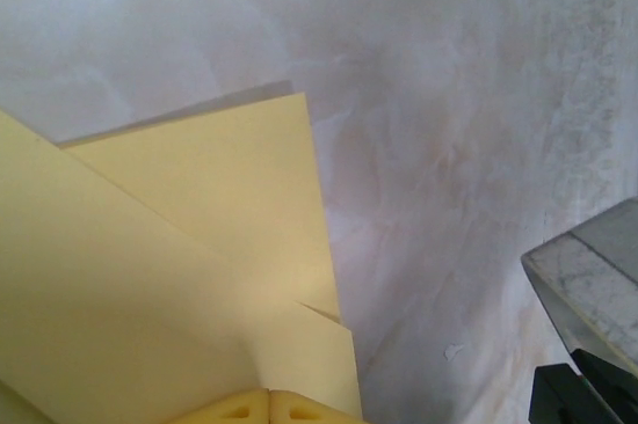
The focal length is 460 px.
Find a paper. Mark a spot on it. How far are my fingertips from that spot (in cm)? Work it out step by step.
Where the fingertips would meet: pixel (268, 414), depth ≈ 9.4 cm
Paper: pixel (122, 326), depth ≈ 7.4 cm
Forward = object depth - fingertip depth = 7.4 - 9.4 = -2.0 cm
Right of the fingertips ≈ -2.4 cm
Down from the fingertips ≈ -2.2 cm
Distance = √(forward² + right² + down²) = √((-2.0)² + (-2.4)² + (-2.2)²) = 3.8 cm
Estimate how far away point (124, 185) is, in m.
0.07
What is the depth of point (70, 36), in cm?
6.5
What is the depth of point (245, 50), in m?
0.09
